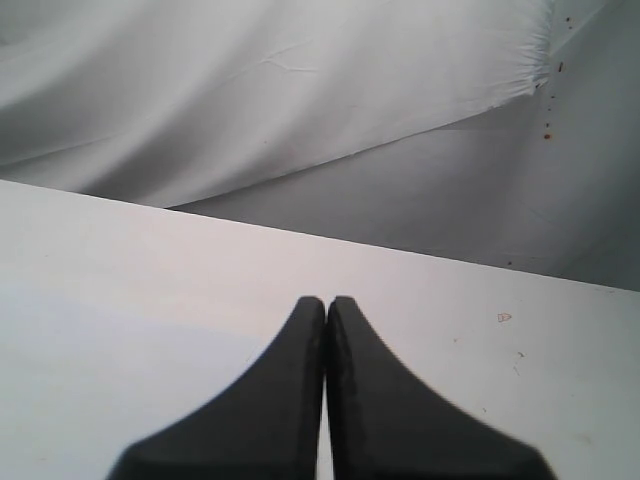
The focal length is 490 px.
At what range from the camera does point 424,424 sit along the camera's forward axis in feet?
0.210

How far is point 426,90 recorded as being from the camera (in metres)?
0.867

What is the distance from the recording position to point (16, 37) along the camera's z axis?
110.7cm

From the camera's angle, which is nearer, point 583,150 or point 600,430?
point 600,430

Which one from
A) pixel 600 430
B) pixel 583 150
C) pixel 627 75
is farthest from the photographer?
pixel 583 150

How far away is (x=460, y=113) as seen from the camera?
0.865 meters

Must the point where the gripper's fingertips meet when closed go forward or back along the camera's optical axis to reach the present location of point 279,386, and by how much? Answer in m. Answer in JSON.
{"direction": "back", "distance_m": 0.044}

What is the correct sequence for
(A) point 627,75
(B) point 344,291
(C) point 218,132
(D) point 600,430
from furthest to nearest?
(C) point 218,132 > (A) point 627,75 > (B) point 344,291 > (D) point 600,430

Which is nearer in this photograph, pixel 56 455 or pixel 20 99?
pixel 56 455

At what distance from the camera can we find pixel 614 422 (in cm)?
41.4

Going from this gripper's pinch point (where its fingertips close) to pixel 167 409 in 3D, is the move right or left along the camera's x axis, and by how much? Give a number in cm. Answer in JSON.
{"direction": "left", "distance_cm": 12.4}

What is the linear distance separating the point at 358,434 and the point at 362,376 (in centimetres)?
1.9

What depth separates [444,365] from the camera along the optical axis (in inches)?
18.55

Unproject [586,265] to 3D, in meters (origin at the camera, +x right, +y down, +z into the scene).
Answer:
(0.484, 0.080, 0.899)

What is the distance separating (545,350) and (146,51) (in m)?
0.893

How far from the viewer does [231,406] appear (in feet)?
0.226

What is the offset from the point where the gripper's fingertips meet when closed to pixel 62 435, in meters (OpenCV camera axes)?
(-0.192, 0.126, 0.250)

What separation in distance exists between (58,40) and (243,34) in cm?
43.8

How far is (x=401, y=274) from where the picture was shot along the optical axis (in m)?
0.635

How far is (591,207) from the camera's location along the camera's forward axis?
0.860m

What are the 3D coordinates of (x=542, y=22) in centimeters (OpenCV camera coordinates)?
(34.9, -31.1, 77.8)

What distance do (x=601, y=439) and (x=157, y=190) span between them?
38.53 inches

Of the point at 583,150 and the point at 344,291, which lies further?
the point at 583,150

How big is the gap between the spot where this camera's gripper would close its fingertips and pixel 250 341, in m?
0.387

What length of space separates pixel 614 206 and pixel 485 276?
0.366 meters

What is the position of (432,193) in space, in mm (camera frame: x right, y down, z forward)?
(216, -53, 939)

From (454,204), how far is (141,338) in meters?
0.638
